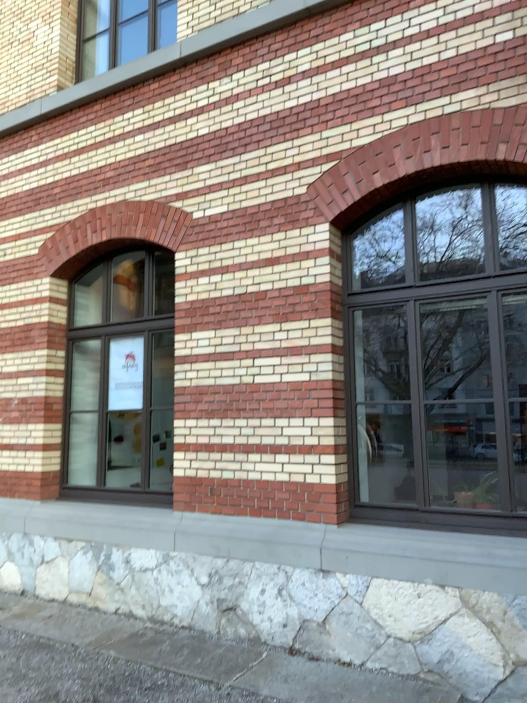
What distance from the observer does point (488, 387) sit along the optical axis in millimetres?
4191

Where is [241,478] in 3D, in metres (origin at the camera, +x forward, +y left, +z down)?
(4.81, 0.17, 1.10)

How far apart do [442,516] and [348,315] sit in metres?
1.64

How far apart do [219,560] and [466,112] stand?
387 cm

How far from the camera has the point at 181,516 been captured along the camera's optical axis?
16.3 ft

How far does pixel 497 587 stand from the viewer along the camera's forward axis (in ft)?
12.0

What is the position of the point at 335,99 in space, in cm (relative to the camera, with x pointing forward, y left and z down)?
(484, -60, -202)

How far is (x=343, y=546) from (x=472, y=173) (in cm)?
286

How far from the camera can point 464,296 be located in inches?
169

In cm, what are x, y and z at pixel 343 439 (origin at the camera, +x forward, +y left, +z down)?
(446, -61, 73)

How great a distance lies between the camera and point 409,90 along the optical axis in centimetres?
447

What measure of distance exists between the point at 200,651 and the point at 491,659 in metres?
1.96

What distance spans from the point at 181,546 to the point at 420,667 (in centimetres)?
205

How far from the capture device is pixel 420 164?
14.4 feet

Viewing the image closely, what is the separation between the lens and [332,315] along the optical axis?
15.0ft

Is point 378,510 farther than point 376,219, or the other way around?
point 376,219

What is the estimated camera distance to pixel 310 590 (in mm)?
4262

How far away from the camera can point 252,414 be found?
482cm

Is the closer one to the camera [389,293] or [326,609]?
[326,609]

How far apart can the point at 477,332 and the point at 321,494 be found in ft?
5.48
